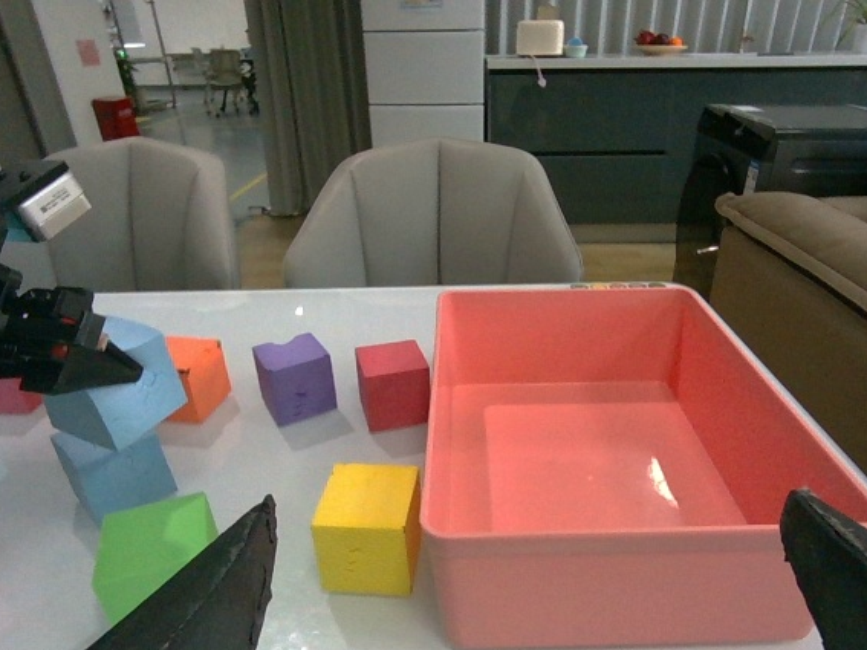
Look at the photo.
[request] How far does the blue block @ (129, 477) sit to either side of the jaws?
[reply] 255 millimeters to the left
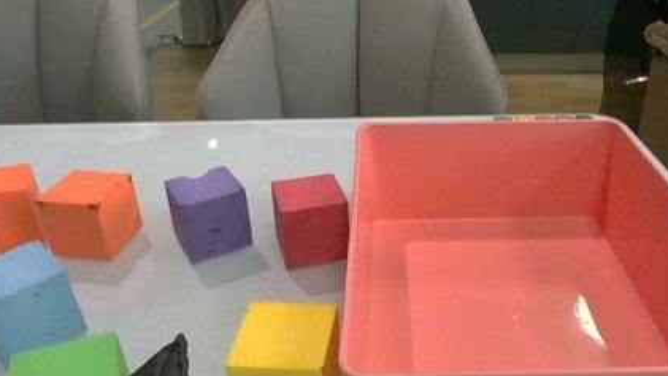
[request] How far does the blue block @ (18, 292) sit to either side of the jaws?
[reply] 259 millimeters to the left
